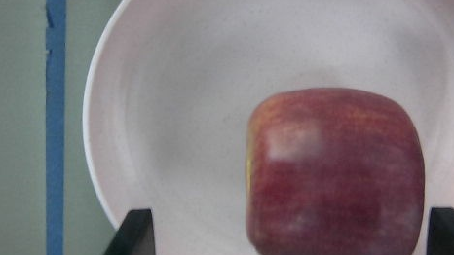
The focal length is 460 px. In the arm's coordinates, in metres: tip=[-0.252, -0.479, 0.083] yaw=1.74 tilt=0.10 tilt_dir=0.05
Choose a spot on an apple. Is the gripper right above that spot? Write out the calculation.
Apple: pixel (336, 161)
Spot straight below the gripper: (289, 221)
Error right in the image ~ 0.017 m
Error up in the image ~ 0.021 m
Image right, in the arm's axes = (cos(yaw), sin(yaw)) = (cos(1.74), sin(1.74)) = (-0.168, 0.986)
Image up, in the arm's axes = (-sin(yaw), cos(yaw)) = (-0.986, -0.168)
Move = error right * image right + error up * image up = 0.017 * (-0.168, 0.986) + 0.021 * (-0.986, -0.168) = (-0.024, 0.013) m
New position = tip + move = (-0.252, -0.479) + (-0.024, 0.013) = (-0.276, -0.466) m
Distance to move = sqrt((-0.024)**2 + 0.013**2) = 0.027 m
Lined up (within 0.02 m)? 0.027 >= 0.02, so no
